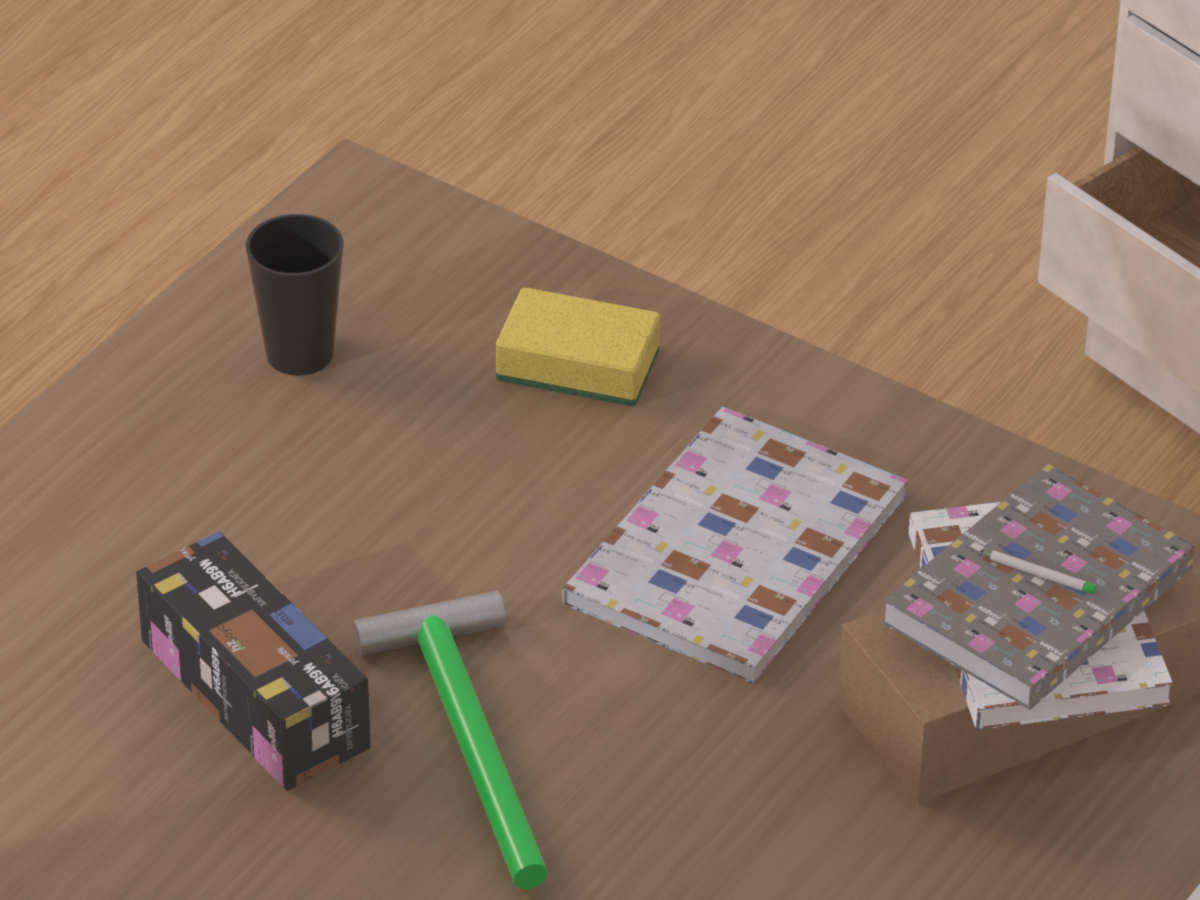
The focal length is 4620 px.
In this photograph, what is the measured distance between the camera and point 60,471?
354.6 centimetres

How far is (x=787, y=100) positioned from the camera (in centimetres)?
518.8

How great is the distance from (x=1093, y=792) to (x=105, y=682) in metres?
0.722

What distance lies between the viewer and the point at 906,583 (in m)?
3.278

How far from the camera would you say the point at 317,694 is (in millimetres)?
3265

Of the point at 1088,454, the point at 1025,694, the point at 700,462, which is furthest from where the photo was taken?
the point at 1088,454

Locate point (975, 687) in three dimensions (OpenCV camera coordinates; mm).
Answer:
(263, 166, 3232)

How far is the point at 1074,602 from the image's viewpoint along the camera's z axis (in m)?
3.264

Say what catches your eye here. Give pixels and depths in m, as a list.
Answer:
- box [254, 660]: 3.290 m
- hammer [464, 710]: 3.320 m

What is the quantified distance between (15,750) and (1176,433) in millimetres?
1786

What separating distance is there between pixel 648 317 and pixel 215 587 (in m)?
0.470

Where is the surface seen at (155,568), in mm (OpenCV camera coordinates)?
(-324, 86, 3361)

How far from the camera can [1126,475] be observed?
4723mm

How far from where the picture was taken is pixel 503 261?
3.738m

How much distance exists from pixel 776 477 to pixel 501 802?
40.7 cm

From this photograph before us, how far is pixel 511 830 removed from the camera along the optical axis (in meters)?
3.233

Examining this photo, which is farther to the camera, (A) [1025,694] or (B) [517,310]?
(B) [517,310]
